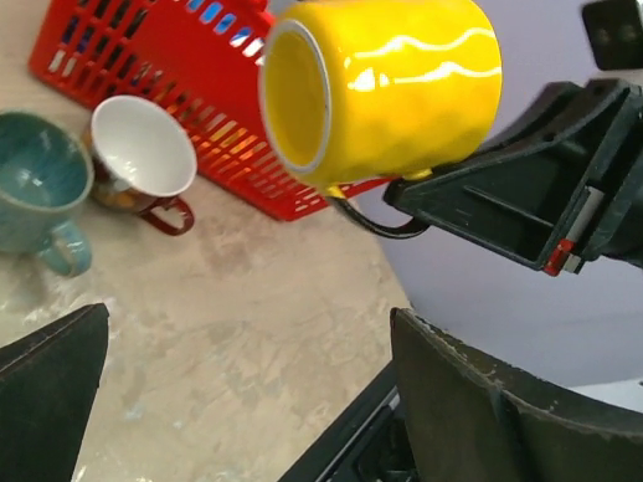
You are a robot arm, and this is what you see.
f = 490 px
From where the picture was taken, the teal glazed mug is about 43.4cm away.
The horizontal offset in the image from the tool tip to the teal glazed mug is 22.3cm left.
